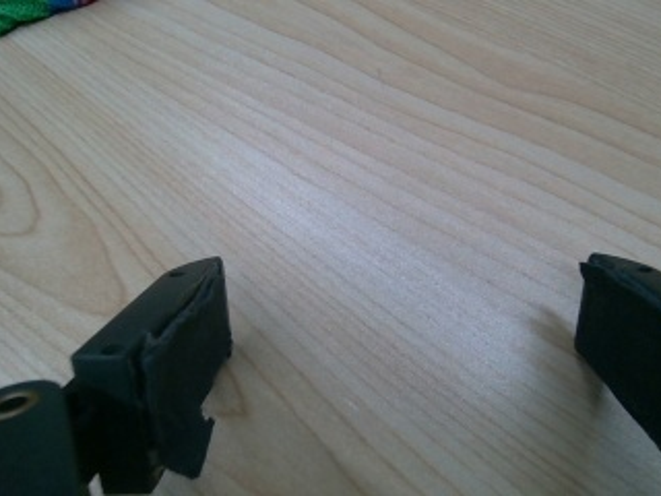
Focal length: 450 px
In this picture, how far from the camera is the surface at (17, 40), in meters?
That's 0.174 m.
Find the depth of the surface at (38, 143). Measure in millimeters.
Somewhere near 150 mm.
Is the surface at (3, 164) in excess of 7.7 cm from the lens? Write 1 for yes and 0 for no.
1
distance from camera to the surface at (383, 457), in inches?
I'd say 4.0 in.
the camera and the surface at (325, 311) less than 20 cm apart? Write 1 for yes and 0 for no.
1
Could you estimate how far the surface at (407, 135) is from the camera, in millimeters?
Maybe 141 mm.
